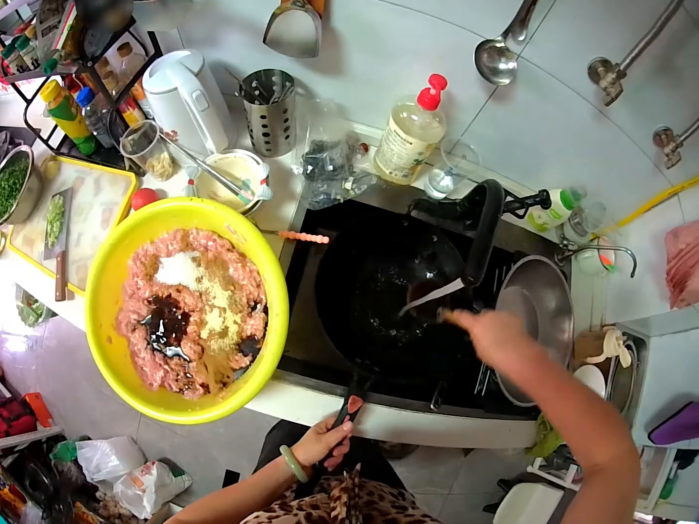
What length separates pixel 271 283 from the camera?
1.388ft

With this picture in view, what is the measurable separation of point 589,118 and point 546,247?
1.145 ft

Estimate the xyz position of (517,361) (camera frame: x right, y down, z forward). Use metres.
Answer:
(0.221, 0.130, 0.339)

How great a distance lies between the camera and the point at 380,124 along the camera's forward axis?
1.960 feet

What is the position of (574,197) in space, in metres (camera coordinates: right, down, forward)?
(0.496, -0.134, 0.518)

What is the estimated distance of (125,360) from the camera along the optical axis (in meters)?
0.389

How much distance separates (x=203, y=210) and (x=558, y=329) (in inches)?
31.28

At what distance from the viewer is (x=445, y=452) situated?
1.187 m

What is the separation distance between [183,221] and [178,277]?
0.322ft

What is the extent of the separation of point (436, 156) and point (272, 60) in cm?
38.1

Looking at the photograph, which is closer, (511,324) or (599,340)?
(511,324)

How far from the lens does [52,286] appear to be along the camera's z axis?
0.422 meters

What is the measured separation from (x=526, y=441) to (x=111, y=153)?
1.212 metres

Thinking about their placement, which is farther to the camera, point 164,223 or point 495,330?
point 164,223

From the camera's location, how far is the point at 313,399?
0.509 metres

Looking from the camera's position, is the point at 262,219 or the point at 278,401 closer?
the point at 278,401

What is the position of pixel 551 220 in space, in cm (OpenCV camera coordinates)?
(48.9, -9.4, 61.1)

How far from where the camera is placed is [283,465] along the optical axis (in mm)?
384

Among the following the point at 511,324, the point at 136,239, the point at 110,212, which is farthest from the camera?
the point at 110,212

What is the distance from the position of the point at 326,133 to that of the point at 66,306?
687mm

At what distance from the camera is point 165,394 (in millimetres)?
378

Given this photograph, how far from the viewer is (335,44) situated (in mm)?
416

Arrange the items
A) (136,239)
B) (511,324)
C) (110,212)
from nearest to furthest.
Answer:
(511,324) < (136,239) < (110,212)
